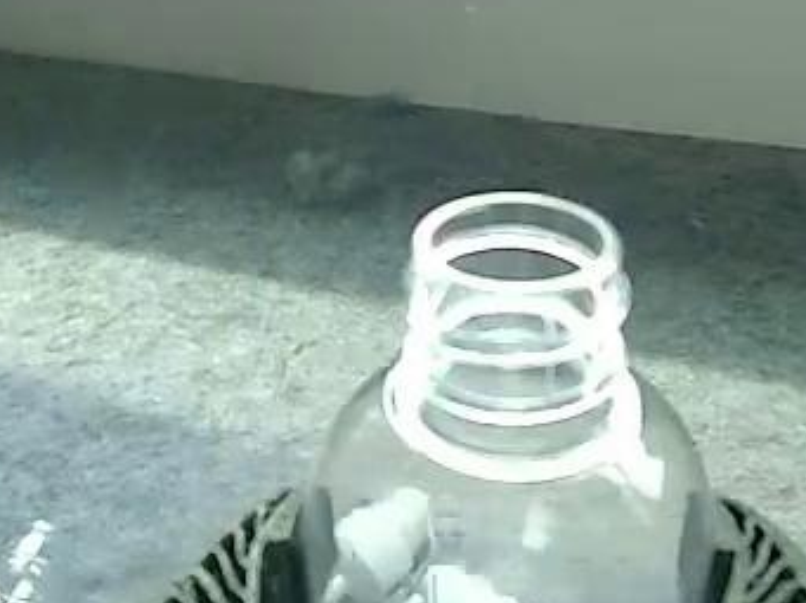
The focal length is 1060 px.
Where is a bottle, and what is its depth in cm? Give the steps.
Position in the image: (509, 476)
Edges: (336, 535), (679, 535)
Span in pixels = 679 - 336 = 343 px
Real span ≈ 3.6 cm
Depth = focal length × real span / span in pixels = 1060 × 3.6 / 343 = 11.1 cm
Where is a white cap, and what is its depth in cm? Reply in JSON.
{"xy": [384, 535], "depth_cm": 11.0}
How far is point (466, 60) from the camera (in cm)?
48.9
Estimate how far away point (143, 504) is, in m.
0.303
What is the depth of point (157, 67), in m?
0.561
